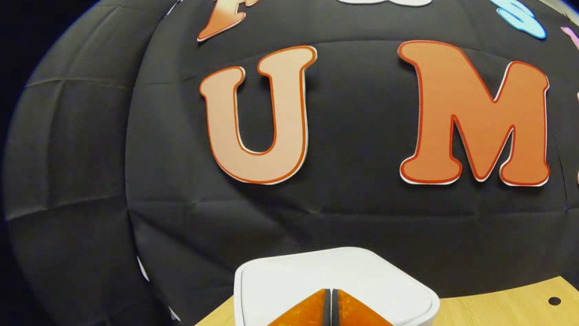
Question: What's the depth to point 348,32 (centimeters)? Just the number.
Answer: 37.0

Question: What's the depth to the white plastic desktop garbage bin at 337,280 (centimeters)? Just the number.
Answer: 22.2

Question: What's the depth to point 423,225 (centimeters)? Just the number.
Answer: 35.8

Question: What's the depth to point 412,216 (centimeters)? Just the number.
Answer: 36.5

Question: What's the depth to point 338,96 (centimeters)? Just the number.
Answer: 39.0

Question: What's the depth to point 184,143 (centimeters)? Just the number.
Answer: 56.4

Question: Estimate how far from the lens point 266,35 is. I need it in centimeters. Just the number.
Answer: 45.1

